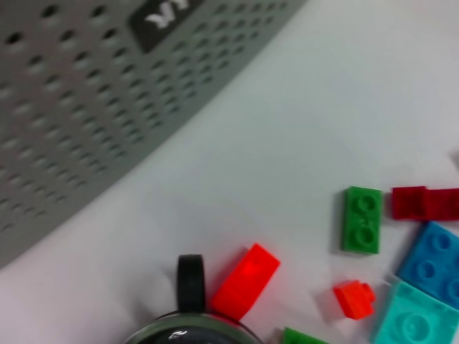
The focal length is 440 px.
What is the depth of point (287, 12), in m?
0.225
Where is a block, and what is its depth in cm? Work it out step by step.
Pixel: (363, 202)
Edges: (359, 252), (364, 188)
Span in the image = √((364 - 359)² + (252 - 188)²) = 64 px
Actual span ≈ 3.1 cm
Distance from the camera = focal length · actual span / span in the image = 440 · 3.1 / 64 = 21.3 cm
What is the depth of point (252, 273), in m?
0.206
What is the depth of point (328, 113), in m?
0.240
